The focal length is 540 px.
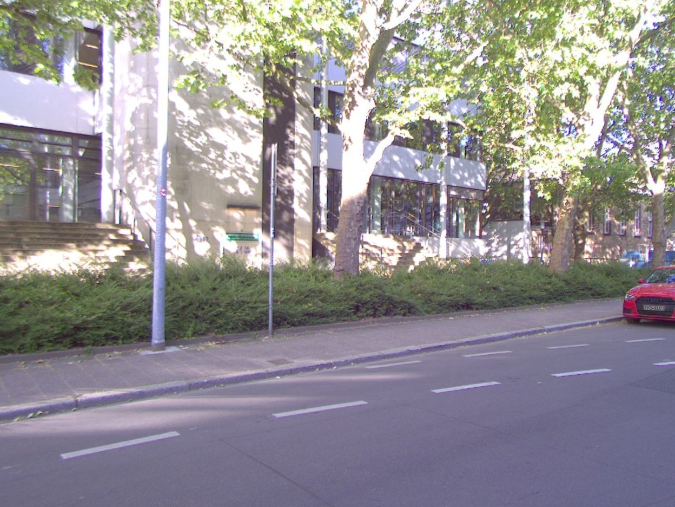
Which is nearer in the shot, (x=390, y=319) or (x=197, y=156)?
(x=390, y=319)

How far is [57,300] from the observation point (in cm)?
794

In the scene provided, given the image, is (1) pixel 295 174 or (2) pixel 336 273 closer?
(2) pixel 336 273

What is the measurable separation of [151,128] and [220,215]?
3317mm

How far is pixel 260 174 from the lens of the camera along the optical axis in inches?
729

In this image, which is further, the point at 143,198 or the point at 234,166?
the point at 234,166

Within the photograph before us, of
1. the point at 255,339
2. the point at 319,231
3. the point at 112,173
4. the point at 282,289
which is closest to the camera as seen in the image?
the point at 255,339

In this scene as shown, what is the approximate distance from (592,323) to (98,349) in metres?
10.6

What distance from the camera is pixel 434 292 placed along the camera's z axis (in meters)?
12.8

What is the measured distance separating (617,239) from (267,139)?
4534 cm

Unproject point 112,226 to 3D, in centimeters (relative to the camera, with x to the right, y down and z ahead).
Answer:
(-678, -79, 1624)

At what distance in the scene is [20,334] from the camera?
727cm

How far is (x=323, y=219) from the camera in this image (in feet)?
70.4

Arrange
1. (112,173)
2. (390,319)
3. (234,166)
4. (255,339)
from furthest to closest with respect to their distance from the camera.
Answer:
(234,166)
(112,173)
(390,319)
(255,339)

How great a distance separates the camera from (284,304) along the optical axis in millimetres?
9873

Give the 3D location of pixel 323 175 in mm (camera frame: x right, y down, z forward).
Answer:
(-575, -2979, 21453)

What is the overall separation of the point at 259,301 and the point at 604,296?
509 inches

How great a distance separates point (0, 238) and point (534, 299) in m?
14.1

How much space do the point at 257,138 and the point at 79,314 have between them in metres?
11.7

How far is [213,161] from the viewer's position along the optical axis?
17.4m

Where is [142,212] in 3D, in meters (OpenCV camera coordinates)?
(-6.00, -1.20, 16.61)

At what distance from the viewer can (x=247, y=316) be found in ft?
30.2

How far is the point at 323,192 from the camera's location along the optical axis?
70.4ft
